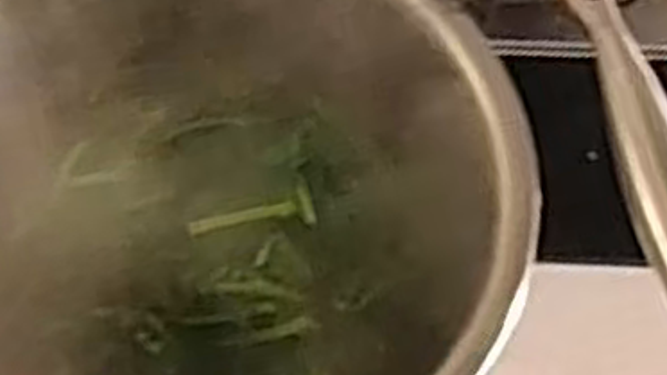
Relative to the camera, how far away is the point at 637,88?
1.774 feet

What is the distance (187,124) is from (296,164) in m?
0.06

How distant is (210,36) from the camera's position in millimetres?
642

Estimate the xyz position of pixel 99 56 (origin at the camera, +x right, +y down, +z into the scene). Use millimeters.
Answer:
(-120, -67, 638)

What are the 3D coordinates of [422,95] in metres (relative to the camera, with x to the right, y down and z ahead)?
(0.042, -0.044, 0.614)

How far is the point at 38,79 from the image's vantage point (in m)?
0.62

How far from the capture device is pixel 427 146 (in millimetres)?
616

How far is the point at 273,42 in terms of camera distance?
0.64 meters

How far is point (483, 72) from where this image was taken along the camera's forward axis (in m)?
0.60

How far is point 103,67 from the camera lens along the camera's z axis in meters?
0.64

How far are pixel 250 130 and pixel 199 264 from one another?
0.07 metres

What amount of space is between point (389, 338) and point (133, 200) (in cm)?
14.3

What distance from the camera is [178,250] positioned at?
0.60 metres

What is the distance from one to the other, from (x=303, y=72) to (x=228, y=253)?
0.10 metres

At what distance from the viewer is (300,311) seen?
61.2 cm

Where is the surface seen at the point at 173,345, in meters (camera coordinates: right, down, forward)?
(-0.079, 0.078, 0.622)

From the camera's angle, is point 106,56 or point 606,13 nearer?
point 606,13

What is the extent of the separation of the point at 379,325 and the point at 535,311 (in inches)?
5.28

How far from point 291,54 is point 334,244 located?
9.9cm
